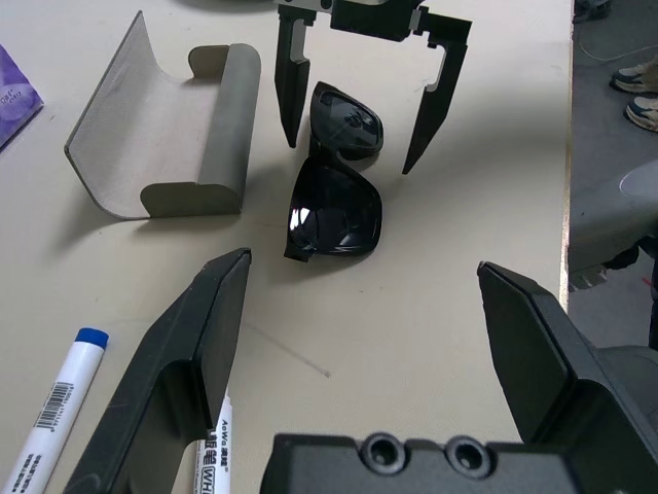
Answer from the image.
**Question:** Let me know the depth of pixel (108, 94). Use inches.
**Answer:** Approximately 9.6 in.

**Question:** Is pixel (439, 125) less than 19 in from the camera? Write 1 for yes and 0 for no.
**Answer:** 1

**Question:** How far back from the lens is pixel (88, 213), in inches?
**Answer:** Approximately 10.0 in.

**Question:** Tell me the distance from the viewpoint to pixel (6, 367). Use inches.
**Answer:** Approximately 7.7 in.

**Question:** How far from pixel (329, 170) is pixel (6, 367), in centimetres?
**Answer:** Approximately 19.5 cm.

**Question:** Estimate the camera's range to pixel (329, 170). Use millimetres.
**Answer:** Approximately 240 mm.

